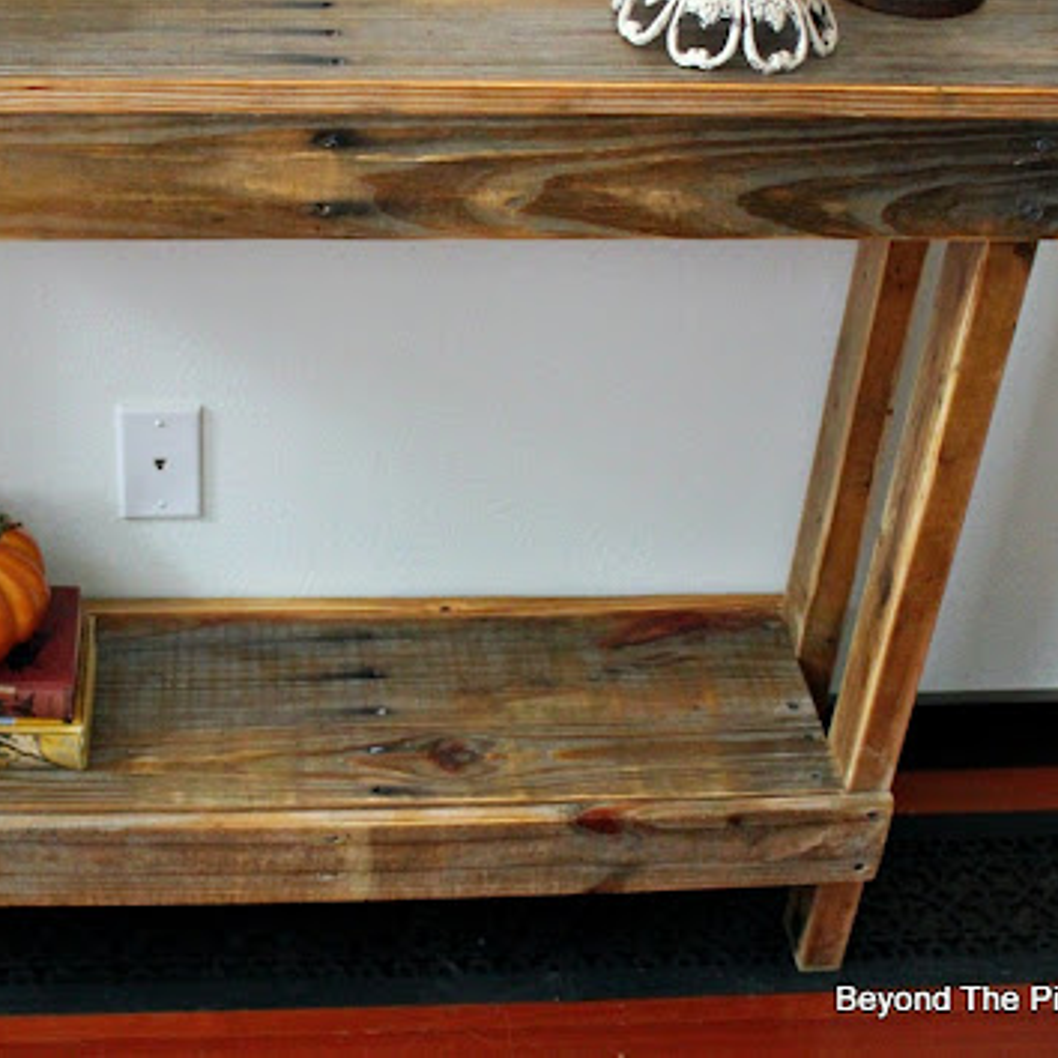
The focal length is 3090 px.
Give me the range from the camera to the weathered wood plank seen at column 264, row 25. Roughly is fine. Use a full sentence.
In this image, the depth of the weathered wood plank seen at column 264, row 25 is roughly 215 cm.
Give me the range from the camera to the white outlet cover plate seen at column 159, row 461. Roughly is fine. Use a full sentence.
In this image, the depth of the white outlet cover plate seen at column 159, row 461 is roughly 258 cm.
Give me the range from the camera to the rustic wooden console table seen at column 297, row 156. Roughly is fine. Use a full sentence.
In this image, the depth of the rustic wooden console table seen at column 297, row 156 is roughly 210 cm.
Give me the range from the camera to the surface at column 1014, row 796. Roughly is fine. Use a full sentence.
In this image, the depth of the surface at column 1014, row 796 is roughly 281 cm.
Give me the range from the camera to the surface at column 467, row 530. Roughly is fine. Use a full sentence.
In this image, the depth of the surface at column 467, row 530 is roughly 266 cm.
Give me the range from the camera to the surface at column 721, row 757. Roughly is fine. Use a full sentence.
In this image, the depth of the surface at column 721, row 757 is roughly 252 cm.
